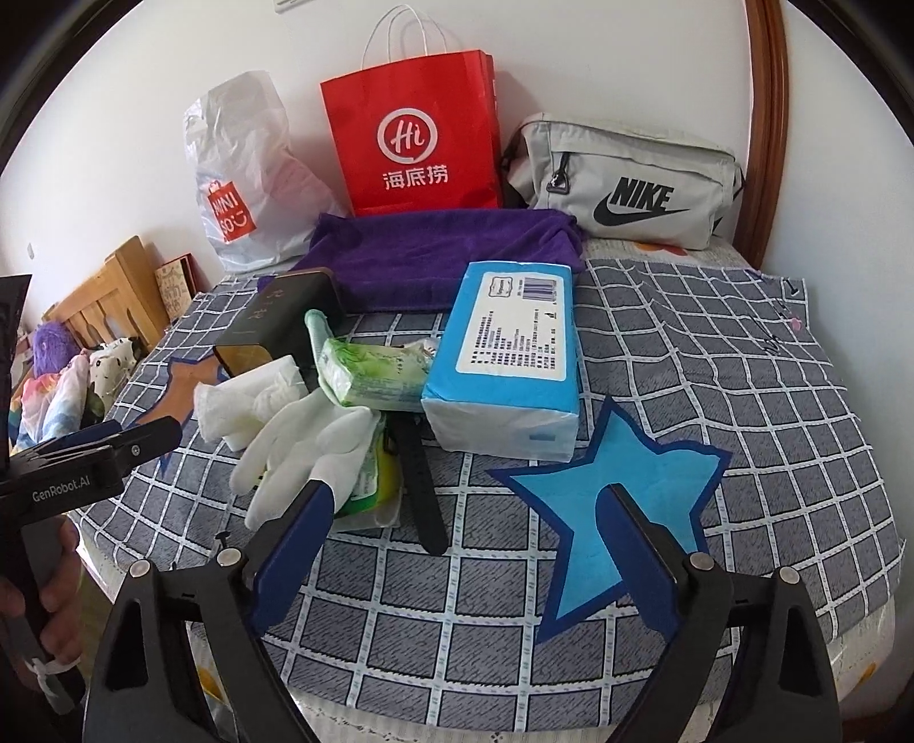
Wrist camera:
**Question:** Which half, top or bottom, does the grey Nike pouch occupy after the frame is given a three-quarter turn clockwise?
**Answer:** top

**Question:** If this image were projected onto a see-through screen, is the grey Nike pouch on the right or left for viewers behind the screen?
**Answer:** left

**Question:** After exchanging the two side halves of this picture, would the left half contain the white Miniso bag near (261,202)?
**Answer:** no

